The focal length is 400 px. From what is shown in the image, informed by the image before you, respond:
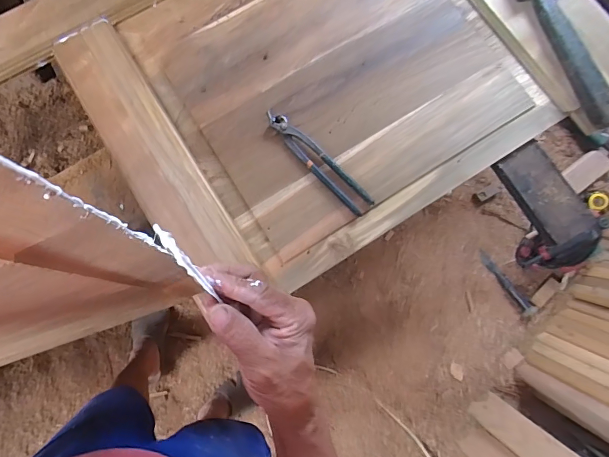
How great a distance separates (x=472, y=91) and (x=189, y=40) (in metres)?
0.510

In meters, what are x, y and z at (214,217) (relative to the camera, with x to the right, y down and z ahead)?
(-0.150, -0.019, 0.653)

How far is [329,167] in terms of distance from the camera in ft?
2.233

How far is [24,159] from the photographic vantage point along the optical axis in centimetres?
101.8

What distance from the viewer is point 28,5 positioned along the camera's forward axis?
67.8cm

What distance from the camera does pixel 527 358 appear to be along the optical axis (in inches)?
53.00

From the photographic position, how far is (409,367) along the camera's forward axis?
128.2cm

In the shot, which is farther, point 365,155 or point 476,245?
point 476,245

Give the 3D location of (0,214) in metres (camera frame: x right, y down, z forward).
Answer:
(-0.131, -0.006, 0.161)

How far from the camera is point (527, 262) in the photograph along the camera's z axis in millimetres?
1311

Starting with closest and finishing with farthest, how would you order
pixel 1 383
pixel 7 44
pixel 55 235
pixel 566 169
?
pixel 55 235, pixel 7 44, pixel 1 383, pixel 566 169

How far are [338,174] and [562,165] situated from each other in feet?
3.372

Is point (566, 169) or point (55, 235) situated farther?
point (566, 169)

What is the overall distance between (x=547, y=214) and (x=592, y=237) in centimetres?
60.0

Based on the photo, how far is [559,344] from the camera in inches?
48.63

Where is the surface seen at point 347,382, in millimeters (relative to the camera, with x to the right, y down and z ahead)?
(123, 463, 1263)

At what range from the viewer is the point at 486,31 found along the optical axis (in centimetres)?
75.8

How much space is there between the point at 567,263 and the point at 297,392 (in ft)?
3.943

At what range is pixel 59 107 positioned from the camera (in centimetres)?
106.5

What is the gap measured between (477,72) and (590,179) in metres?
0.836

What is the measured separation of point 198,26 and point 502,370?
1255 millimetres

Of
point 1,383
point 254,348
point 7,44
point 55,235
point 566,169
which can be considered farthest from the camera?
point 566,169

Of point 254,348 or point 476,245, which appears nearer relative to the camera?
point 254,348
